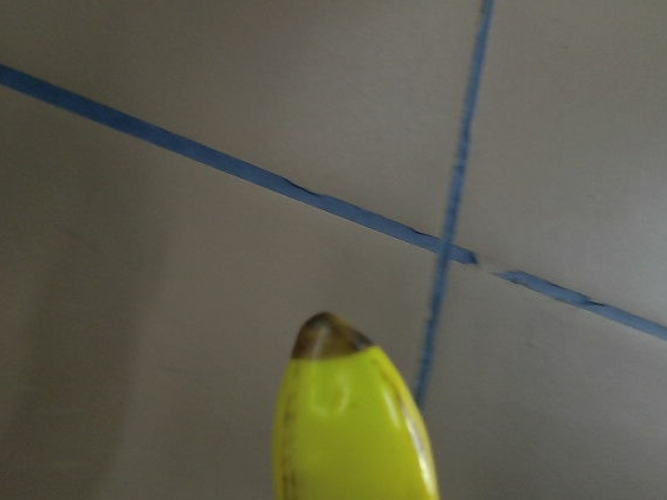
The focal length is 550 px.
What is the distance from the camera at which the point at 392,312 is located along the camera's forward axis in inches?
13.18

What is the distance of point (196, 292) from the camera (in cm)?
29.0

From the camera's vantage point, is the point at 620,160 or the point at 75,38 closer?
the point at 75,38

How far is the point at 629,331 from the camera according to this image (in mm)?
414

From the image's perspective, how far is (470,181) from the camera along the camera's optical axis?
37.0cm

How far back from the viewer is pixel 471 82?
1.248 ft

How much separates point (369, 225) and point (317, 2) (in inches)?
5.52

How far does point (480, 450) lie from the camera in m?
0.349

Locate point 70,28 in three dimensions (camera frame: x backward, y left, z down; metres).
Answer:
(-0.279, 0.135, -0.113)

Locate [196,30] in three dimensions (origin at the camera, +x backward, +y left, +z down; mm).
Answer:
(-306, 76, -123)

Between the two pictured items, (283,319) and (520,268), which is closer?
(283,319)

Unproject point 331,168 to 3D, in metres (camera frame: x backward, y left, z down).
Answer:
(-0.330, 0.001, -0.049)

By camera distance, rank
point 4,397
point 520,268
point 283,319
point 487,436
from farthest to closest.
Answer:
point 520,268 → point 487,436 → point 283,319 → point 4,397

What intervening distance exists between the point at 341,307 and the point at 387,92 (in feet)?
0.461

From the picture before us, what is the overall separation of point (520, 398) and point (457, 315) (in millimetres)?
74

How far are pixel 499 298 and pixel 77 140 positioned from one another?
272 mm

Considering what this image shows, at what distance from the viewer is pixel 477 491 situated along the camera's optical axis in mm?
344

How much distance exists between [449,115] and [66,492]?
310mm

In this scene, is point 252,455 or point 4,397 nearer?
point 4,397

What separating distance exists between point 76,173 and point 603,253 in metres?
0.359

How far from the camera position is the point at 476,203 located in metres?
0.370

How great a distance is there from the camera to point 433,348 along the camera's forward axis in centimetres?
34.4

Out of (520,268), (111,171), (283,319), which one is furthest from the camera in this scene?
(520,268)
